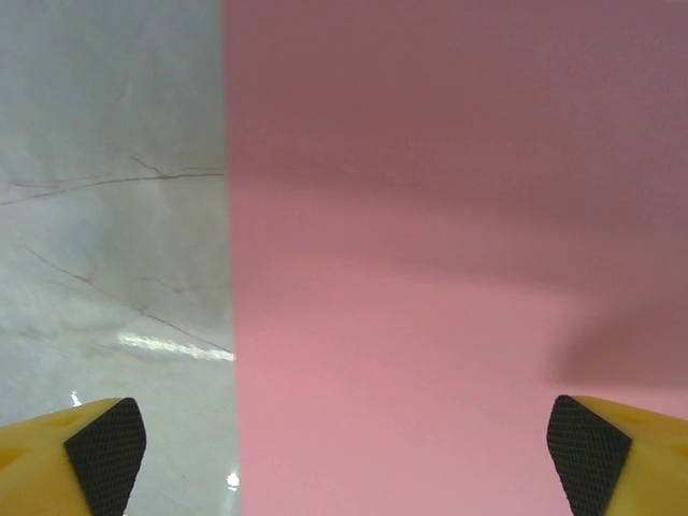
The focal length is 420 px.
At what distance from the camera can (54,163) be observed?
91 millimetres

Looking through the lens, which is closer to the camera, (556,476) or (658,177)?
(658,177)

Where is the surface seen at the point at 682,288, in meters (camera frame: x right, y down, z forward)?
(0.069, 0.006, 0.085)

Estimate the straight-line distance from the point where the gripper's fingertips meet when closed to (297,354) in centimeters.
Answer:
2.3

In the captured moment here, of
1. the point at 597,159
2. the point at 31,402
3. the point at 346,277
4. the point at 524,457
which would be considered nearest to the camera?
the point at 597,159

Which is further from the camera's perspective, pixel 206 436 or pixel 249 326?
pixel 206 436

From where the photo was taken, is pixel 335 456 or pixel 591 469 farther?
pixel 335 456

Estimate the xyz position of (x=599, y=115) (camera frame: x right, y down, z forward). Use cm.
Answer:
(4.4, -2.4, 7.1)

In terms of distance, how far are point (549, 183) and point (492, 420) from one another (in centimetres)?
6.6

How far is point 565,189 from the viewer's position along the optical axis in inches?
3.08

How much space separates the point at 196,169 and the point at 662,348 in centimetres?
10.8

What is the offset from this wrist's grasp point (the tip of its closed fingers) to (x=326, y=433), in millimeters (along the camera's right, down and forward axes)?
(-5, 16, 32)

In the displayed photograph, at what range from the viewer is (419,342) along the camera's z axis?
102 mm

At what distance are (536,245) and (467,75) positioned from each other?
1.43 inches

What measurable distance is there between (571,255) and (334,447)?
8.6 centimetres

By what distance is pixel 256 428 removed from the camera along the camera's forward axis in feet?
0.419

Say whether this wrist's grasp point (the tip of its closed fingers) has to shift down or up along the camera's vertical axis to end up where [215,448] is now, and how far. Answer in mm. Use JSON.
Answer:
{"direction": "down", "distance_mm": 26}

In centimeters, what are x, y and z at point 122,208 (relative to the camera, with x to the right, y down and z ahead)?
(-4.9, -1.2, 9.5)

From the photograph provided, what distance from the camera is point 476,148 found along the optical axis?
7.7cm

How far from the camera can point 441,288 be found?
0.305 feet

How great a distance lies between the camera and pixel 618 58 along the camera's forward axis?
0.066 meters

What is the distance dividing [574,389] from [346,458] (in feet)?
0.222

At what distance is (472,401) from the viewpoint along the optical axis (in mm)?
109

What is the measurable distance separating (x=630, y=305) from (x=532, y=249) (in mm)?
25

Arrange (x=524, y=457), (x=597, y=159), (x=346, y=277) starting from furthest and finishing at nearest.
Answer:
1. (x=524, y=457)
2. (x=346, y=277)
3. (x=597, y=159)

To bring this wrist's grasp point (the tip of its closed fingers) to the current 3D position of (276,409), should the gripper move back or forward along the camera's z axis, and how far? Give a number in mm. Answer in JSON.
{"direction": "forward", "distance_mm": 29}

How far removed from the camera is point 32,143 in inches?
3.53
